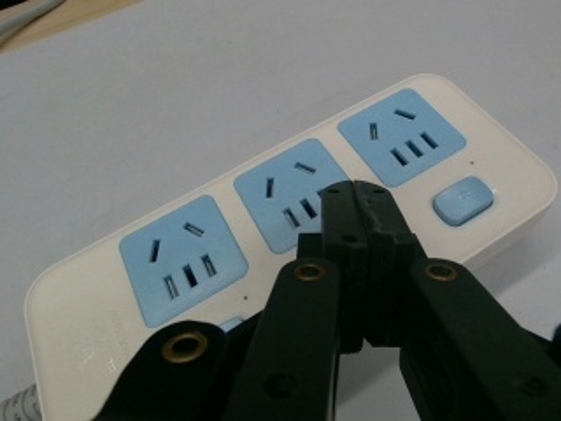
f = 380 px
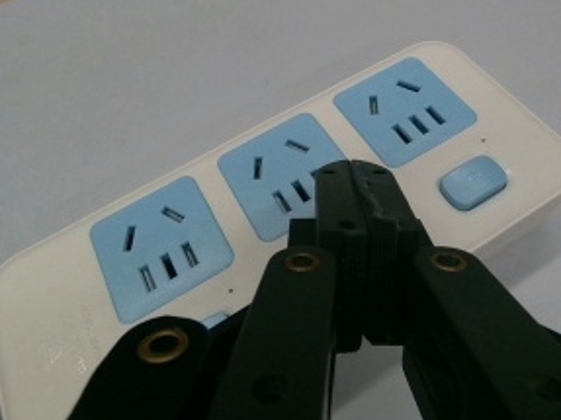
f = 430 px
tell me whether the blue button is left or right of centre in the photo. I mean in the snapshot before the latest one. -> Right.
